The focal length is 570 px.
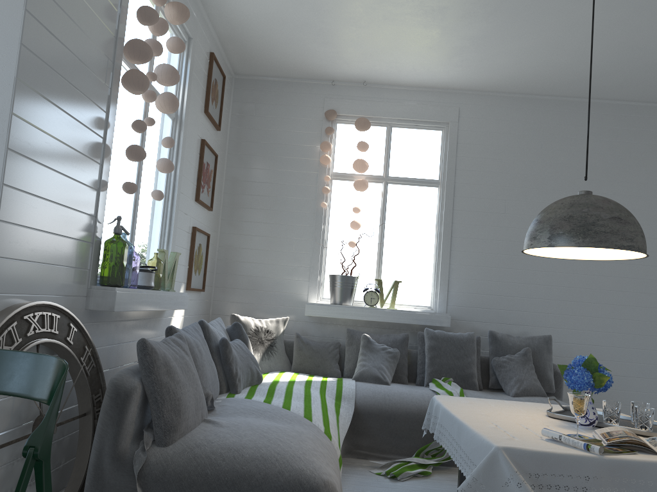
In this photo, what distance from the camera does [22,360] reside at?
187 centimetres

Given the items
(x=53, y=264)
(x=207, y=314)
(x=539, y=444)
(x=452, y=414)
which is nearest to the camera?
(x=539, y=444)

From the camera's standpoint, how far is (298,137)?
6265mm

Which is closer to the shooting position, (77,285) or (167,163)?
(77,285)

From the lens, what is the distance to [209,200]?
5.61 metres

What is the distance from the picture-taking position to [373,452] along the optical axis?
4.59 meters

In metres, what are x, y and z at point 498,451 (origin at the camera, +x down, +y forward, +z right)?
(0.78, 2.26, 0.68)

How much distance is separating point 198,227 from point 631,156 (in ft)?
15.2

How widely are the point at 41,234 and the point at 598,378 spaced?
275cm

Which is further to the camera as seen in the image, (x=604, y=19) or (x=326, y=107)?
(x=326, y=107)

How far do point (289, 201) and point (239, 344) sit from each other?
224 centimetres

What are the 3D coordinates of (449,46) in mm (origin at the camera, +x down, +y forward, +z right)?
(-1938, 5246, 1115)

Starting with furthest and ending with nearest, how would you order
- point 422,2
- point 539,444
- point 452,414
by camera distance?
point 422,2 > point 452,414 > point 539,444

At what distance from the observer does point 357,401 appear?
470 centimetres

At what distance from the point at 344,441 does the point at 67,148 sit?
3.05 meters

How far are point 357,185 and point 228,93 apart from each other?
1721 mm

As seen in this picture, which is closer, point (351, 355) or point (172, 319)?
point (172, 319)

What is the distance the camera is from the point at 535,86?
598 cm

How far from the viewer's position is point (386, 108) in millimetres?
6256

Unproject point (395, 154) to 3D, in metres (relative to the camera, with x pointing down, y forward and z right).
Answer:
(-1.13, 6.30, 0.74)

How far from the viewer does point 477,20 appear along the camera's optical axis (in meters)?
4.74

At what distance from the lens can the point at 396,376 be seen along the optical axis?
5454 mm

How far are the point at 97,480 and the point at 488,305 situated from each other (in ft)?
14.8
